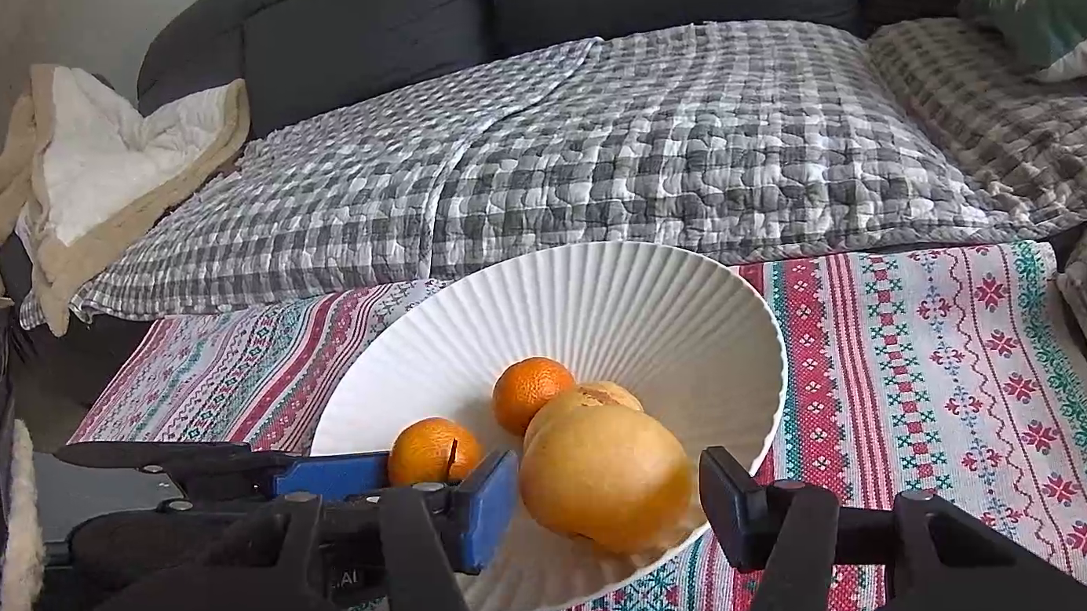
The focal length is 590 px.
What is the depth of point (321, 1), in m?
0.87
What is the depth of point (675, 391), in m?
0.25
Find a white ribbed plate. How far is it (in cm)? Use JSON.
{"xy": [670, 324], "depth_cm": 27.3}
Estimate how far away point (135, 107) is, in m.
1.13
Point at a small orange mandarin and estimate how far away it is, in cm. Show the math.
Pixel: (522, 391)
Edges: (496, 420), (555, 361)
Size in the image = √((555 - 496)² + (420 - 361)²) = 83 px
Actual size ≈ 3.7 cm
Depth = focal length · actual size / size in the image = 590 · 3.7 / 83 = 26.3 cm
